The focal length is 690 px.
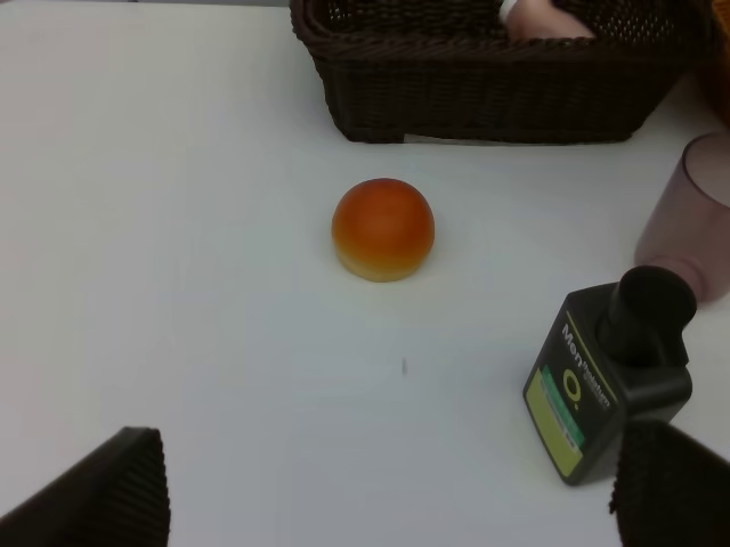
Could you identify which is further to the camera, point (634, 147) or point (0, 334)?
point (634, 147)

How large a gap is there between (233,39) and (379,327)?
0.32 metres

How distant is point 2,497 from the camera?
1.169ft

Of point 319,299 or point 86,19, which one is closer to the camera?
point 319,299

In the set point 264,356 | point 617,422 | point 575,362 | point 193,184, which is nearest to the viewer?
point 617,422

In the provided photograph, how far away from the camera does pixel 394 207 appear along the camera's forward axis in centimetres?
42.3

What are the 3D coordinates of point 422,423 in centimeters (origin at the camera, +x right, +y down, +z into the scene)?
(2.9, 8.3, 39.3)

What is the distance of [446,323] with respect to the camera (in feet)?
1.43

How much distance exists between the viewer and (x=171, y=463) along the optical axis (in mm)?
371

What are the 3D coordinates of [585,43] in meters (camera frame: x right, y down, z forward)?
(0.132, -0.144, 0.431)

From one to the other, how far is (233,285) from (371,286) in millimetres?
89

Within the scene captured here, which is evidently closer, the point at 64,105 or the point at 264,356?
the point at 264,356

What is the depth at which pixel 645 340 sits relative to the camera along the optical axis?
290 millimetres

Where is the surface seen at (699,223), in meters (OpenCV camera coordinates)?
(0.182, -0.030, 0.388)

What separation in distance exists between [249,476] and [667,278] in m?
0.23

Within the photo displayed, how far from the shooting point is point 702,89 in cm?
57.8

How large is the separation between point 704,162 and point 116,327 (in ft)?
1.18

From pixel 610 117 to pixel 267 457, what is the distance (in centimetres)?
33.4

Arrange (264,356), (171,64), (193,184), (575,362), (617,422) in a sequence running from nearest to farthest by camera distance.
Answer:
1. (617,422)
2. (575,362)
3. (264,356)
4. (193,184)
5. (171,64)

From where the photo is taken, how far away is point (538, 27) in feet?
1.65

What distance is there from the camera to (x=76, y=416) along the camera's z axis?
38.5 cm

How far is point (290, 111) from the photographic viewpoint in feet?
1.80

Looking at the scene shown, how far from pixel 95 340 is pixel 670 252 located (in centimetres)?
34.9
